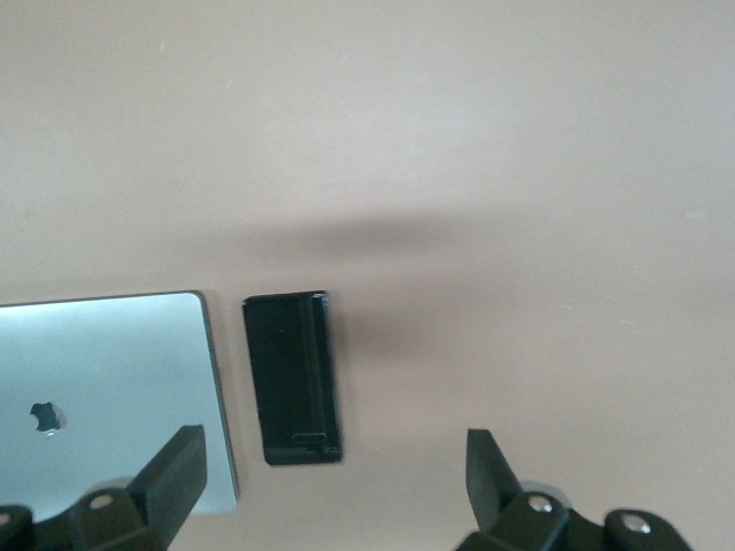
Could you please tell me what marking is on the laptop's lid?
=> The lid has a dark apple-shaped logo with a bite taken out of it.
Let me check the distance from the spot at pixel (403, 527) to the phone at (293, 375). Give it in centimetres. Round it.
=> 19 cm
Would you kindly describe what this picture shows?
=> A silver laptop and a black, rectangular phone-like object lie on a plain light surface, with two dark gripper fingers visible at the bottom of the view.
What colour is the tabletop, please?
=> Pale beige-grey
